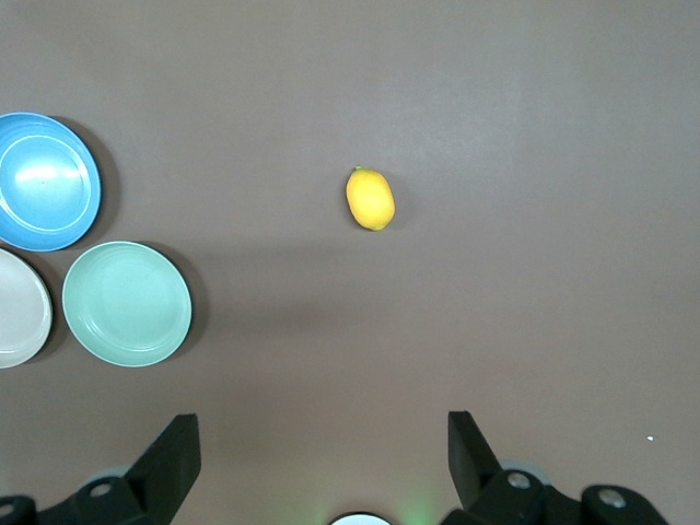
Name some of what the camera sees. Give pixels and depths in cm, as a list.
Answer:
- lemon [370,198]: 55.7 cm

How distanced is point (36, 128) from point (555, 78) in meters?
0.730

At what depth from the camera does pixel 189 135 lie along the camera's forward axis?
1.985ft

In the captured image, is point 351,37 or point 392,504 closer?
point 351,37

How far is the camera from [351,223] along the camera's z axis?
621 millimetres

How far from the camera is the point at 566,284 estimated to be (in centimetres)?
62.3

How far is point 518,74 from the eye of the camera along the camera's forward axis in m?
0.570

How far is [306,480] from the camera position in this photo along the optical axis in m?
0.707

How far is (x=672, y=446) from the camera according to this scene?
0.667 metres

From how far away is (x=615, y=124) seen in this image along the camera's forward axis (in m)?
0.577

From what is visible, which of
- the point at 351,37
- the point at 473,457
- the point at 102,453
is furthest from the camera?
the point at 102,453

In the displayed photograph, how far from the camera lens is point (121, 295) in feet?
2.136

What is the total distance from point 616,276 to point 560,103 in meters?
0.263

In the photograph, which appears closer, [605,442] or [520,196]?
[520,196]

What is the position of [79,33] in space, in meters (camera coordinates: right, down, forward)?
(-0.381, -0.322, 0.584)

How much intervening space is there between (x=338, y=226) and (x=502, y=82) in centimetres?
30.0

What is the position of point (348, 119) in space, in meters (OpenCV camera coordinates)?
(-0.006, -0.202, 0.592)

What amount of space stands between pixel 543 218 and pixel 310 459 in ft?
1.735
